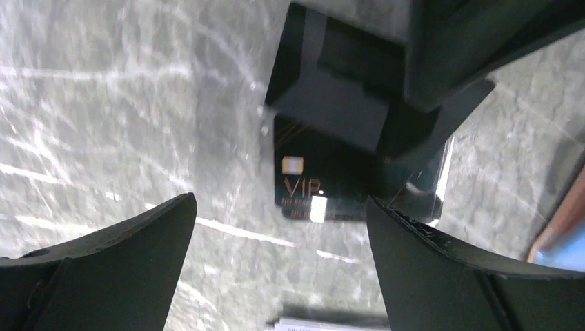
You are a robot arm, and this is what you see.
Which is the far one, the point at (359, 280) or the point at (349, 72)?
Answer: It would be the point at (359, 280).
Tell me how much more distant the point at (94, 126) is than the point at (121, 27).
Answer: The point at (94, 126) is 2.5 centimeters farther back.
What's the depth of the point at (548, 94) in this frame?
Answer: Looks like 13.4 centimeters.
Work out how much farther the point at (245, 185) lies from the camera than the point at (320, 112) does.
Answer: Roughly 2.4 centimeters farther from the camera.
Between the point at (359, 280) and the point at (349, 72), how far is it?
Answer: Around 12.7 centimeters, point to point.
